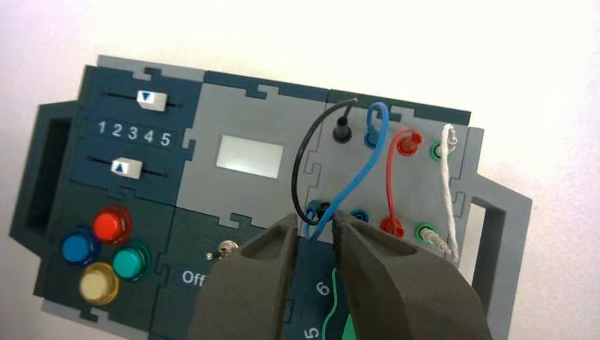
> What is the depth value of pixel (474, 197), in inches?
7.9
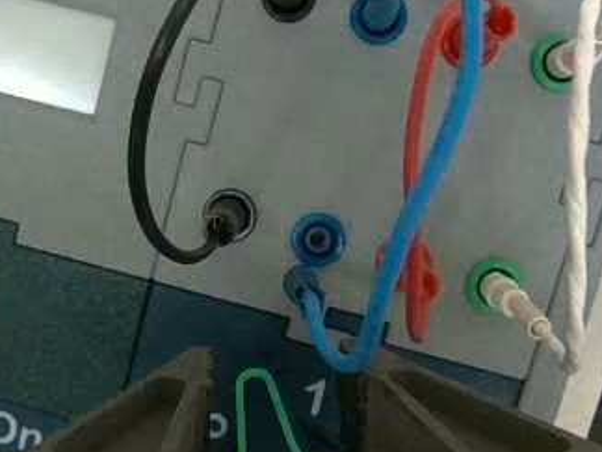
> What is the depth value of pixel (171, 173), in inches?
7.8
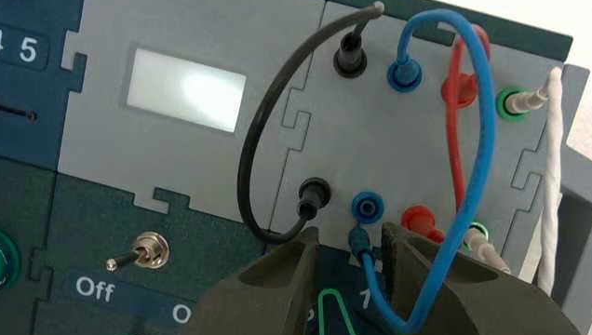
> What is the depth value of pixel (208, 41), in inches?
6.6
